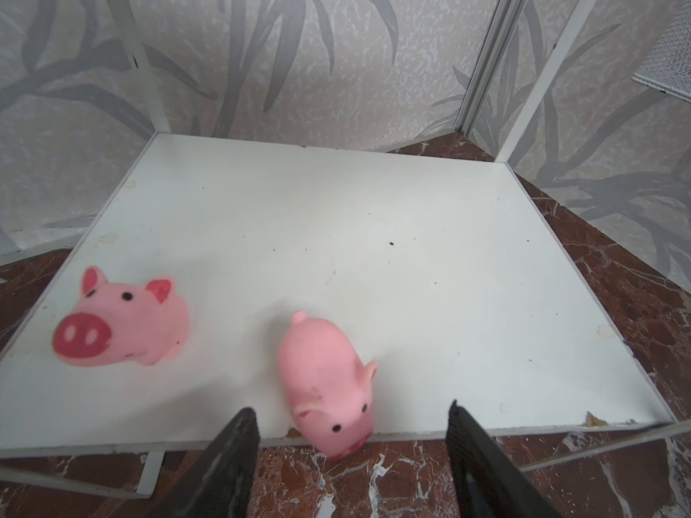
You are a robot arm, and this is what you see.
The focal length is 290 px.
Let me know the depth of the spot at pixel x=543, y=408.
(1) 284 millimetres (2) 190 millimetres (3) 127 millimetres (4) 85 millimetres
3
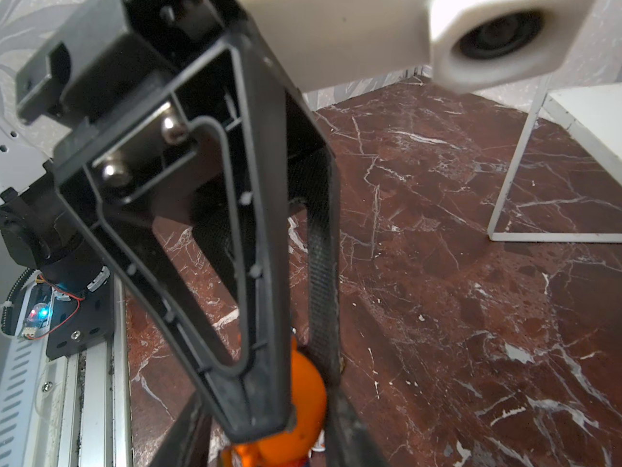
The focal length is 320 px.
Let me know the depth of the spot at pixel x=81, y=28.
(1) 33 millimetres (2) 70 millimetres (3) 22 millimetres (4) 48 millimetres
2
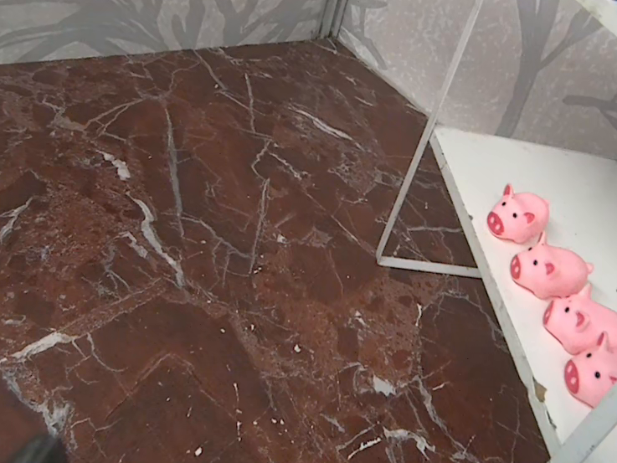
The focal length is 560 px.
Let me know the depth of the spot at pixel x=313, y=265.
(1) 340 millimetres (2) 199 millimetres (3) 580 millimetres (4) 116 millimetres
3
